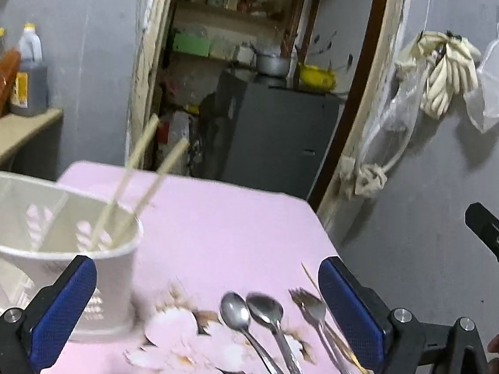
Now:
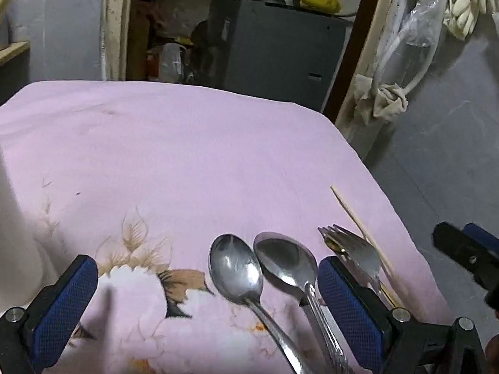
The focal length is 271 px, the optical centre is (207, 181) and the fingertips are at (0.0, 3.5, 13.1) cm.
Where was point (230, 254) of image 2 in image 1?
[232, 303]
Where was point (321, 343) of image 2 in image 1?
[284, 356]
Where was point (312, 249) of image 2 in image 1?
[282, 303]
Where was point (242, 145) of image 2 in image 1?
[243, 233]
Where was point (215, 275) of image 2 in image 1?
[223, 314]
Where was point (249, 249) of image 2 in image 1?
[243, 301]
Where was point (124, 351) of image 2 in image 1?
[173, 352]
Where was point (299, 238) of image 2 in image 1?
[275, 295]
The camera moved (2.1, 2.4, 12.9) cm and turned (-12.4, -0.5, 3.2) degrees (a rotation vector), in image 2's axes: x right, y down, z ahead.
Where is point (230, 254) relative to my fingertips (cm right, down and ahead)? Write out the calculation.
In image 1: (232, 303)
Lens distortion: too large to triangulate
Depth ≈ 16.3 cm
Right of the camera ≈ 1.4 cm
Down from the camera ≈ 4.6 cm
From the fingertips = (right, down, depth) - fingertips = (1.4, 4.6, 16.3) - (0.0, 3.5, 13.1) = (1.4, 1.1, 3.2) cm
Is that point where the fingertips would close? no
